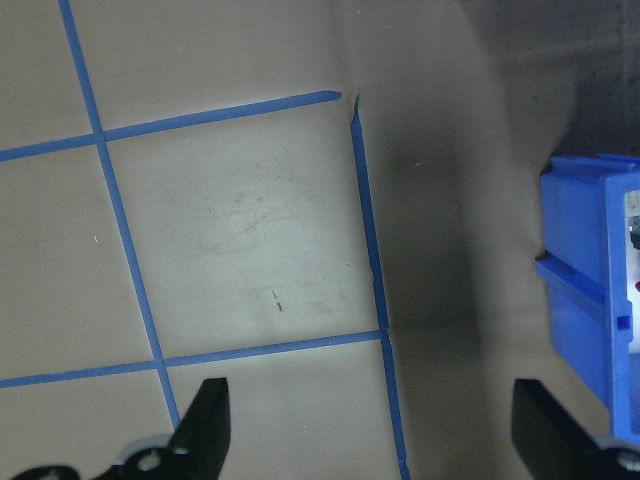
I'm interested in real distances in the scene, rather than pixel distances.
Based on this photo, what's the distance between the spot at pixel (421, 448) and the spot at pixel (30, 231)?
about 46.4 centimeters
depth check: the spot at pixel (580, 33) vs the spot at pixel (421, 448), which is farther
the spot at pixel (421, 448)
depth of the spot at pixel (519, 75)
about 40.5 centimeters
How far away does the spot at pixel (81, 231) sit from the point where this was shot?
about 46.0 centimeters
how far away is the spot at pixel (81, 231) from the spot at pixel (313, 113)
about 25.8 centimeters
